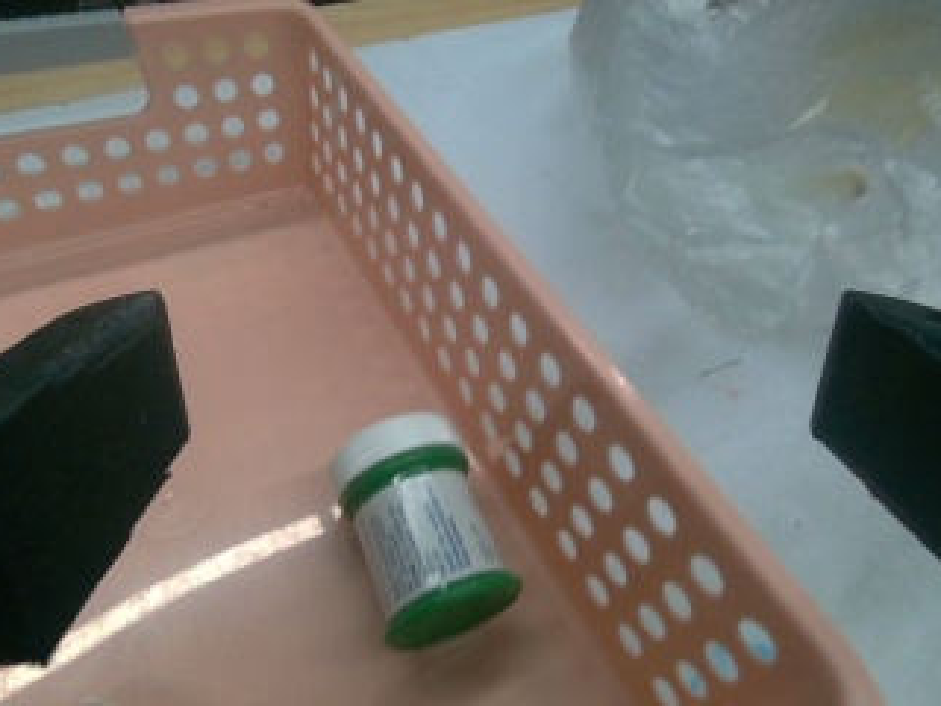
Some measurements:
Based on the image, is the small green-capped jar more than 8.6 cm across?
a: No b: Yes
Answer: a
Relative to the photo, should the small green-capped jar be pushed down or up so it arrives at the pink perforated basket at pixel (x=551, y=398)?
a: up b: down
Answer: a
